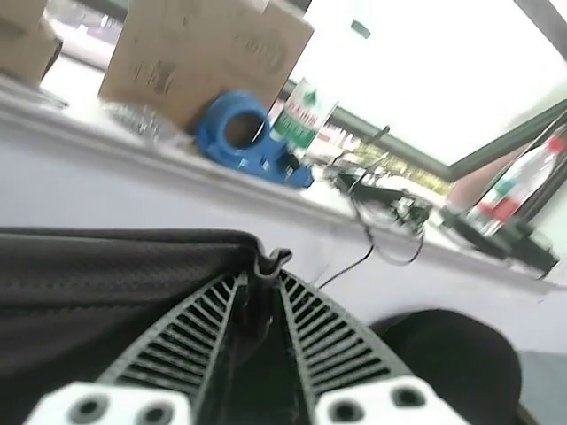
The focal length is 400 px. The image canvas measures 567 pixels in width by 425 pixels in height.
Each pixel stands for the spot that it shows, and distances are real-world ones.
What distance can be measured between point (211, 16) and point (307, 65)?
23.8 centimetres

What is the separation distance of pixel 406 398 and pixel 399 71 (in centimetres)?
88.1

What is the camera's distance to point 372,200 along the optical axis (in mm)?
703

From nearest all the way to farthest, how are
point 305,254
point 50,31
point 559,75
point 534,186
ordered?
point 50,31, point 305,254, point 534,186, point 559,75

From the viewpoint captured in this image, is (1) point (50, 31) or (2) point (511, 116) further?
(2) point (511, 116)

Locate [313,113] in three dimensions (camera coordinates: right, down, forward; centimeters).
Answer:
(4.8, -13.0, 55.9)

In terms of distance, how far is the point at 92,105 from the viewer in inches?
16.43

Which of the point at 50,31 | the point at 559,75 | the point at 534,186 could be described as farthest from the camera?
the point at 559,75

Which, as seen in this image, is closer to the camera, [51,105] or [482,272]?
[51,105]

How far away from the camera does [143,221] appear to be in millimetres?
481

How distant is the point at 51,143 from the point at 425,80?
77.3 centimetres

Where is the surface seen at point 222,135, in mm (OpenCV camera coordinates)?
(-64, -82, 458)

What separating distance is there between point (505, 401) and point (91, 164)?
0.922 m

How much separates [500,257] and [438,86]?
398 mm

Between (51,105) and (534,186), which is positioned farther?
(534,186)

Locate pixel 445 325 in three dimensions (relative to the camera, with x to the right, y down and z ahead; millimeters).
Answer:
(339, 241, 823)

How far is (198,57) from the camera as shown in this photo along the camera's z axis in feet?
1.456

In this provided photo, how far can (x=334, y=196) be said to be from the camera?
636 mm

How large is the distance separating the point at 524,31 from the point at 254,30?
2.425 ft

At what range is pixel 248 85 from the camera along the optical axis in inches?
18.77

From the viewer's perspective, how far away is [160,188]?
462mm

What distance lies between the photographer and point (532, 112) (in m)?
1.024

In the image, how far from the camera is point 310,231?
1.934 feet
